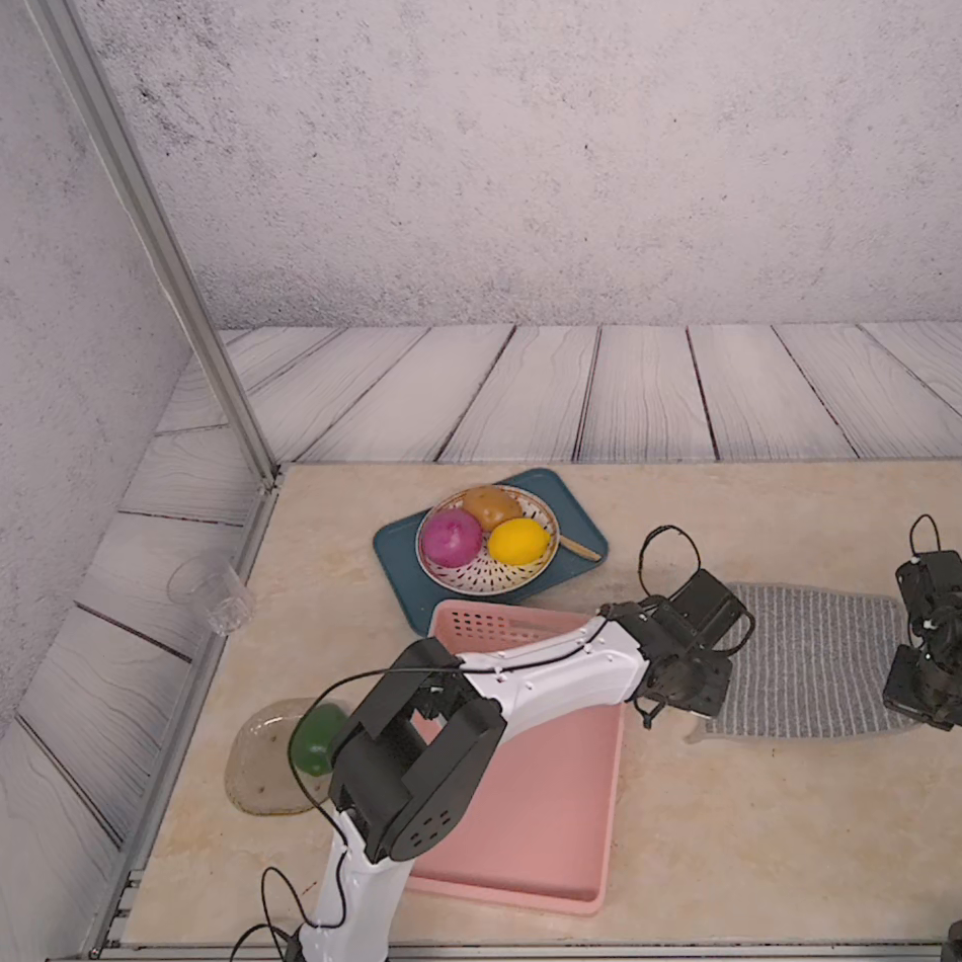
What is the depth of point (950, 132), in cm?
88.4
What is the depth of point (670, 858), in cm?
84.5
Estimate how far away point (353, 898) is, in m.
0.56
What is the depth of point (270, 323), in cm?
107.8
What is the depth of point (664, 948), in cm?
81.2
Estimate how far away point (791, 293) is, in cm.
104.0
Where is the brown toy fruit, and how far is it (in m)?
(492, 506), 1.110 m
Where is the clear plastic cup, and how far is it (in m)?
(211, 584), 1.048 m
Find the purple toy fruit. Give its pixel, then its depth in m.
(450, 537), 1.057 m
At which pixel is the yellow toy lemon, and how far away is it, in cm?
(515, 541), 108.3 cm
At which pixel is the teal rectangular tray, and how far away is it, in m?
(571, 520), 1.154 m
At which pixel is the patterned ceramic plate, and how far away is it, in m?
(483, 576), 1.084 m
